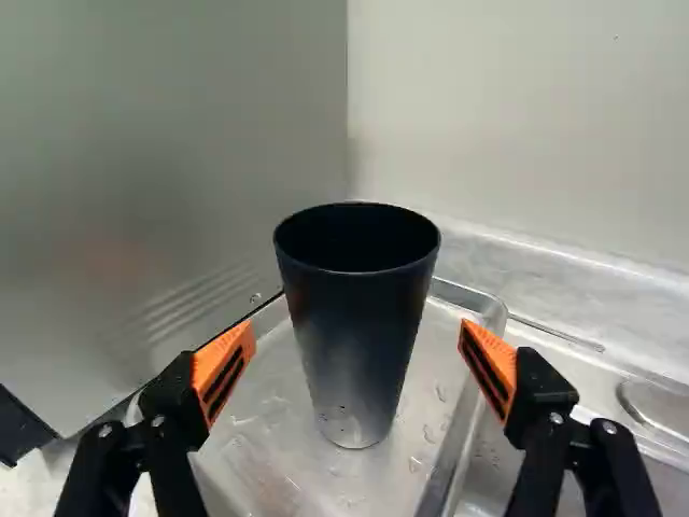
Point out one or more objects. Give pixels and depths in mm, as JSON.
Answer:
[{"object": "cup", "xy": [355, 323], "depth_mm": 120}, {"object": "wet tray", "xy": [461, 431], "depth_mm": 204}]

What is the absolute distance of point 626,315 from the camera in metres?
0.28

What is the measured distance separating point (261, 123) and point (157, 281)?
0.498 feet

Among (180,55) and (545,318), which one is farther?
(545,318)

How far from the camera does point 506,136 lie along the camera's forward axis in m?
0.29

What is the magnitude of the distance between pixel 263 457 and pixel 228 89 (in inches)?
11.01

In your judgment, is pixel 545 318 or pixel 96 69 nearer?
pixel 96 69

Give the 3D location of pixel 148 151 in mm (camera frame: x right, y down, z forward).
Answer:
(-132, -75, 163)

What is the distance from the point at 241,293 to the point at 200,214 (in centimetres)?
8.9

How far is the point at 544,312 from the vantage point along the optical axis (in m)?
0.32

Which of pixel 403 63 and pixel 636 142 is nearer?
pixel 636 142

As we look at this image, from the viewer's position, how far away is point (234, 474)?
18.7 centimetres

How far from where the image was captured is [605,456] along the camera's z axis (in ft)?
0.29

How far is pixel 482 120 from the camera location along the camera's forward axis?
294 millimetres

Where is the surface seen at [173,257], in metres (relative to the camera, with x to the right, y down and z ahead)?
(-0.138, -0.008, 0.197)

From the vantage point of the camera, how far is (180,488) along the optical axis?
3.24 inches

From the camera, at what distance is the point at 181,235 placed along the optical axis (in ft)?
0.64

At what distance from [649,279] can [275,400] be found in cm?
39.4
